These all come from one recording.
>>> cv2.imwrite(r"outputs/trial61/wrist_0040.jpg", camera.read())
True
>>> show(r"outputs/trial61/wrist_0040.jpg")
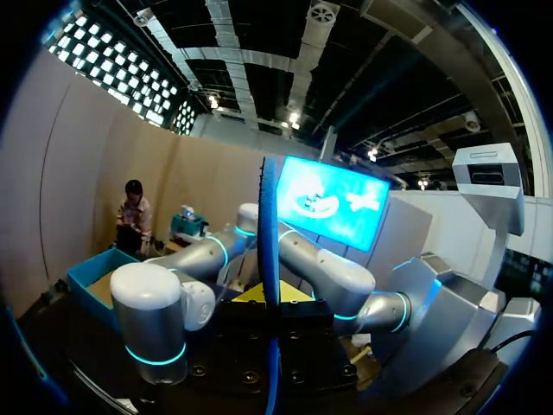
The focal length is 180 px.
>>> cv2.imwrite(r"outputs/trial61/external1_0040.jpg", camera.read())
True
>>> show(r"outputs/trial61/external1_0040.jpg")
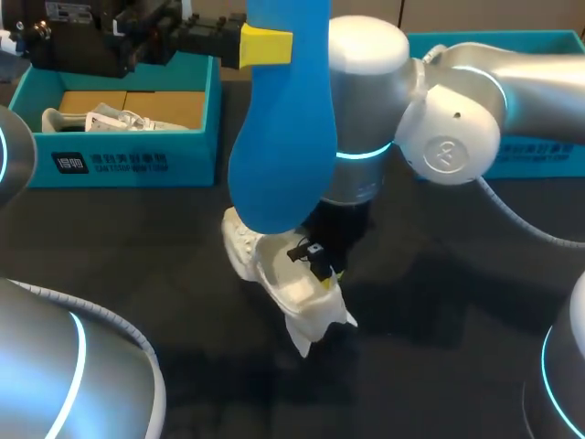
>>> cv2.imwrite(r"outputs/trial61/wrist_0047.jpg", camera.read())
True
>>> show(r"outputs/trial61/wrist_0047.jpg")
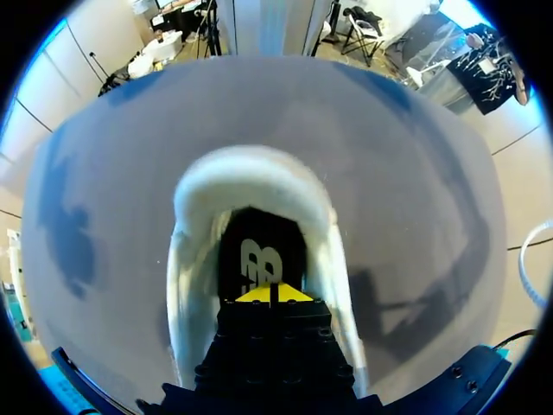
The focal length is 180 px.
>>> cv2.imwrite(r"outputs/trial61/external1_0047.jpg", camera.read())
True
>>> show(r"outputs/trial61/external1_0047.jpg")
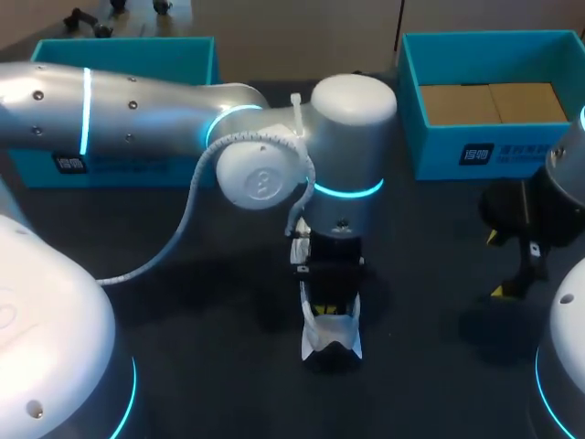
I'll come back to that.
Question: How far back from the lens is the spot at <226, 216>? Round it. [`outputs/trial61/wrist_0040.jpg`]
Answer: Approximately 238 cm

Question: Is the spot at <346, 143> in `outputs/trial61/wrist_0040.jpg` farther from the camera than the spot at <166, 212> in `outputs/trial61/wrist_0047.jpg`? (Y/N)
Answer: Y

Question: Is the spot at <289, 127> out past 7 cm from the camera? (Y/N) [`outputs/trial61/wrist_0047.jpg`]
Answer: Y

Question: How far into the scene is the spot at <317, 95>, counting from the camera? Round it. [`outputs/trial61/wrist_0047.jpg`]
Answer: Approximately 20 cm

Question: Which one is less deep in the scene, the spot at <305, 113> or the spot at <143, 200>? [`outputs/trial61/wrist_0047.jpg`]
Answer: The spot at <143, 200>

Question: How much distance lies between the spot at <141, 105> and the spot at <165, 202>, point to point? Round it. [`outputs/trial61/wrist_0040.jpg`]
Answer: Approximately 405 cm

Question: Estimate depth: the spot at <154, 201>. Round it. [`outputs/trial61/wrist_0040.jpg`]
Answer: Approximately 239 cm

